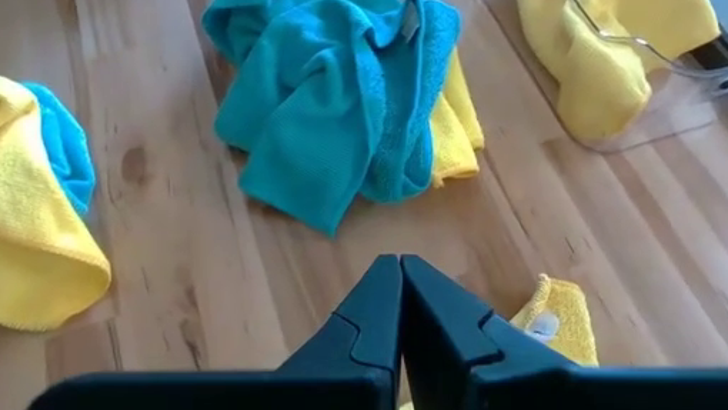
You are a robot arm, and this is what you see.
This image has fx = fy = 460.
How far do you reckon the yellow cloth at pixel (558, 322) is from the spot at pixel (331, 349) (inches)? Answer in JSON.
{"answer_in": 10.0}
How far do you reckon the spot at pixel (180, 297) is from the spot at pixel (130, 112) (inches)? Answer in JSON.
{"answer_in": 5.9}
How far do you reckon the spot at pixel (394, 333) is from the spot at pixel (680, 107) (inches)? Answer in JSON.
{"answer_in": 16.4}
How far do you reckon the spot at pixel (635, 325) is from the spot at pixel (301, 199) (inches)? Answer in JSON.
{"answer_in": 9.1}
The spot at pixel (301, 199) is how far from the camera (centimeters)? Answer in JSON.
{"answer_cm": 29.7}
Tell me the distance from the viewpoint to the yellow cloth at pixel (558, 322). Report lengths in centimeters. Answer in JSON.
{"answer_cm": 28.2}
